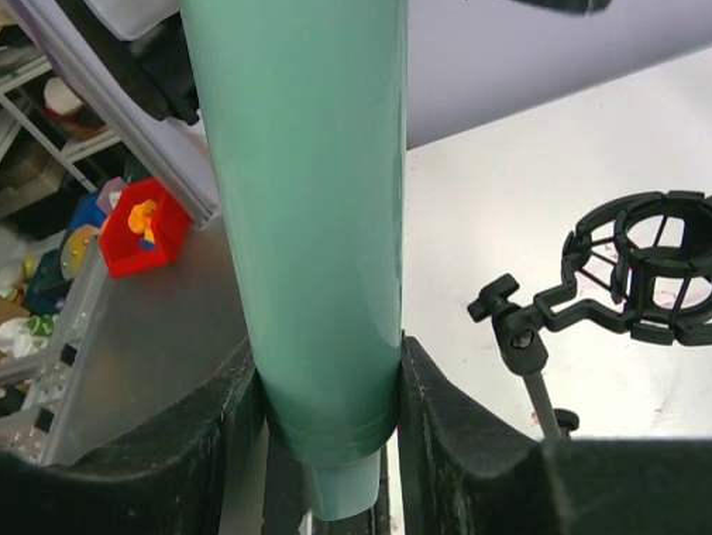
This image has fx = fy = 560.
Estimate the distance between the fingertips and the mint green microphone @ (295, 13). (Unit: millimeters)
Close to 95 millimeters.
